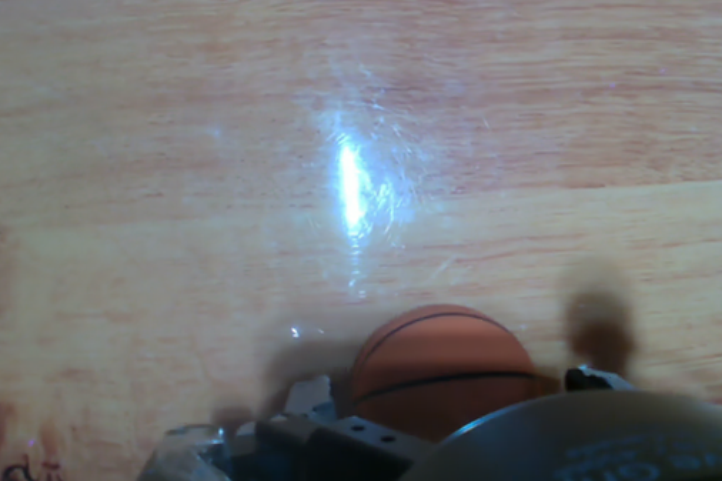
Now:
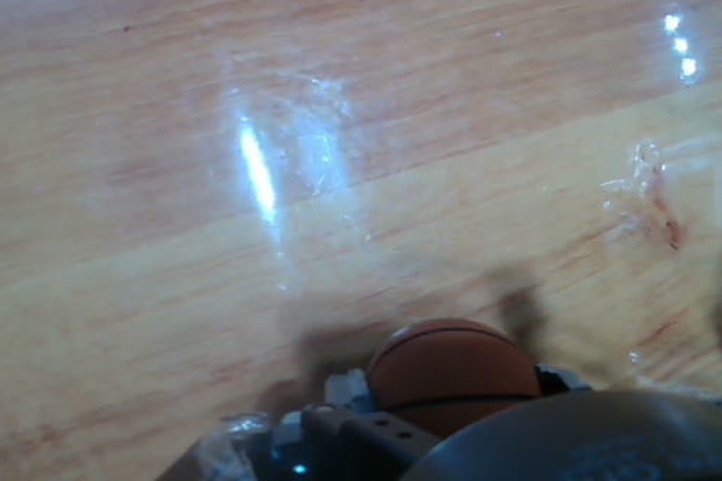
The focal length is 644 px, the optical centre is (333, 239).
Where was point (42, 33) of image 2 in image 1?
out of view
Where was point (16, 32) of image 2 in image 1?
out of view
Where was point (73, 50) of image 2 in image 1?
out of view
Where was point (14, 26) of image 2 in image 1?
out of view
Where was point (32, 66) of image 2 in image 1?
out of view
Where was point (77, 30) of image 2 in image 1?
out of view
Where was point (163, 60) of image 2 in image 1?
out of view
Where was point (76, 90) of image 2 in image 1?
out of view
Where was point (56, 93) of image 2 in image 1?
out of view
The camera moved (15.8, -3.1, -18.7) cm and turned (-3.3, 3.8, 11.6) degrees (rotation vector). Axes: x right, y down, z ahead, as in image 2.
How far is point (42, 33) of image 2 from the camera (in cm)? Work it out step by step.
Same point in image 1: out of view, so can't triangulate
Estimated depth: about 26.5 cm
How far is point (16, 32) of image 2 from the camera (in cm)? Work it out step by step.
Same point in image 1: out of view, so can't triangulate
Estimated depth: about 26.4 cm
